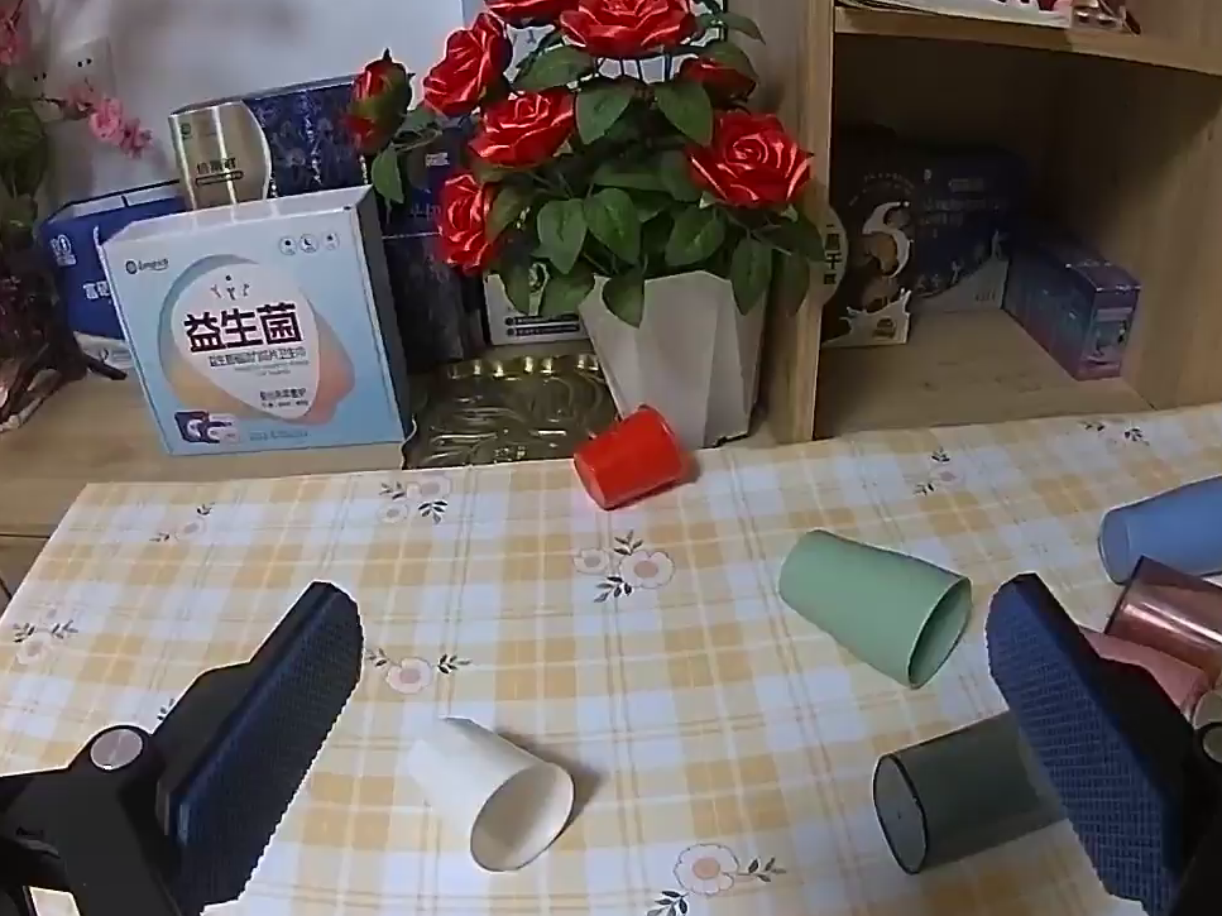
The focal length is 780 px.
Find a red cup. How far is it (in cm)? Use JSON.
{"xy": [636, 459], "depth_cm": 56.3}
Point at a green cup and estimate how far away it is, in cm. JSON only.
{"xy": [889, 607], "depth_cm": 40.2}
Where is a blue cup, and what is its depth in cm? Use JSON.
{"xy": [1197, 527], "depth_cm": 43.9}
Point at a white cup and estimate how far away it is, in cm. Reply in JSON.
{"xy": [468, 783], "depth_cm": 30.8}
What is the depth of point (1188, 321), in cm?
64.5
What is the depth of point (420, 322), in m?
0.790
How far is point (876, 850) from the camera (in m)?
0.323
